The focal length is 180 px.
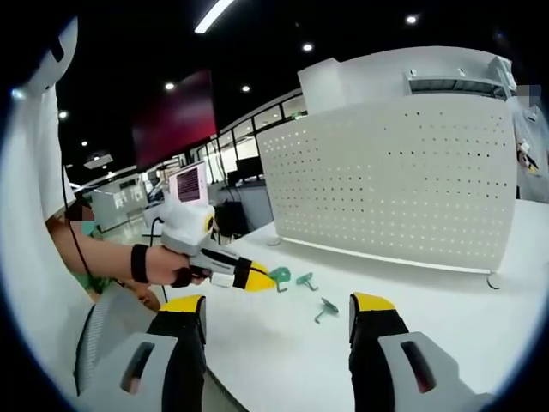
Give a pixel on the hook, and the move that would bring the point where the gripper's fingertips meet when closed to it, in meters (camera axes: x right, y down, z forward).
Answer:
[278,274], offset (-0.010, 0.038, 0.135)

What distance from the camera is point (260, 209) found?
2.539 m

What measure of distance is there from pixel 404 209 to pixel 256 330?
38.3cm

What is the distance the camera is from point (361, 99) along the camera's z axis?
213.6cm

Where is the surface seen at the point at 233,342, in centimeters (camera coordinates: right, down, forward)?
(-7.7, 23.0, 25.5)

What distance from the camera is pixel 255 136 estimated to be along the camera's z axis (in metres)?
4.536

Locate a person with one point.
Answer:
[530,146]

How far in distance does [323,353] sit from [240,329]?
160mm

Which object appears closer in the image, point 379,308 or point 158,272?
point 379,308

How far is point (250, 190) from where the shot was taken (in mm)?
2536

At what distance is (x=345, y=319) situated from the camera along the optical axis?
0.261m

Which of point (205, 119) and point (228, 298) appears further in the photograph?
point (205, 119)

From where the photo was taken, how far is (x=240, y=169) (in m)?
2.969

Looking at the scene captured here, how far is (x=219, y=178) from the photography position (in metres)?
5.905

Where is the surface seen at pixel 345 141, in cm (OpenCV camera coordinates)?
(15.3, -16.1, 36.8)

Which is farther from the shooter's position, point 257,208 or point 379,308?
point 257,208

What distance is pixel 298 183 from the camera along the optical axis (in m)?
0.506

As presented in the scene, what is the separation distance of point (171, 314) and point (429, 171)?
42.1 cm

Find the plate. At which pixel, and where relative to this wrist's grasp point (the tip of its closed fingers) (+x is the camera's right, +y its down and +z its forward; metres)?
[395, 189], offset (0.237, -0.104, 0.196)

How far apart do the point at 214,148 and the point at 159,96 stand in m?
5.706
